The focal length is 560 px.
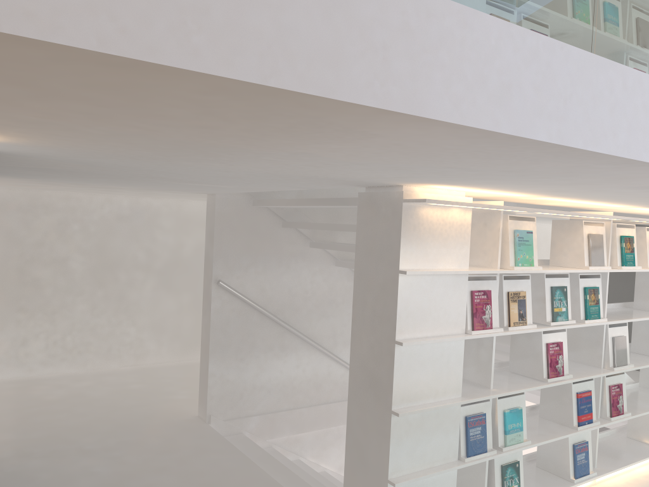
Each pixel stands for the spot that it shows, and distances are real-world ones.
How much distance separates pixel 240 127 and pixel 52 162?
143 centimetres

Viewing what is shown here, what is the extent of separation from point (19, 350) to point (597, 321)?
5.07 metres

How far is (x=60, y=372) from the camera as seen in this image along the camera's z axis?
5.66 meters

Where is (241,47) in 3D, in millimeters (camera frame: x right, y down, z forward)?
(-119, -283, 812)

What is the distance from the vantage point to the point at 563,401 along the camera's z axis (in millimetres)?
3516

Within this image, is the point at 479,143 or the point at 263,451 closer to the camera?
the point at 479,143

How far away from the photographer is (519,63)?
115 cm

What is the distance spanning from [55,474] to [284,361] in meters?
1.95

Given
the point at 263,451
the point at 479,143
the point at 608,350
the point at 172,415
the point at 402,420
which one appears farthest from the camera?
the point at 172,415

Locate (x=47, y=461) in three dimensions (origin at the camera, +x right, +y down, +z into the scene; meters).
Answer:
(-1.80, 1.42, 3.66)

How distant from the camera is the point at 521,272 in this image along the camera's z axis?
3.02 m

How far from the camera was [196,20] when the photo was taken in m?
0.77

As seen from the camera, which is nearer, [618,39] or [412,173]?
[618,39]

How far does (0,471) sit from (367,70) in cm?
370

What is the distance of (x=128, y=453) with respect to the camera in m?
3.84

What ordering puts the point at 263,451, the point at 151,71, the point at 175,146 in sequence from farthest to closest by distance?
the point at 263,451 → the point at 175,146 → the point at 151,71

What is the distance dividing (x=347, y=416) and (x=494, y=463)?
0.89 m

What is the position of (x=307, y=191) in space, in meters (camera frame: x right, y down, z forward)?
(-0.15, -0.45, 4.86)

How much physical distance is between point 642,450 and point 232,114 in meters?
4.23

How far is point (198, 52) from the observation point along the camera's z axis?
30.5 inches

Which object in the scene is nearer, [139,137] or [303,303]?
[139,137]

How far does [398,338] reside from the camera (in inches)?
103

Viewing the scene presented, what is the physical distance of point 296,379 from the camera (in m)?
4.94
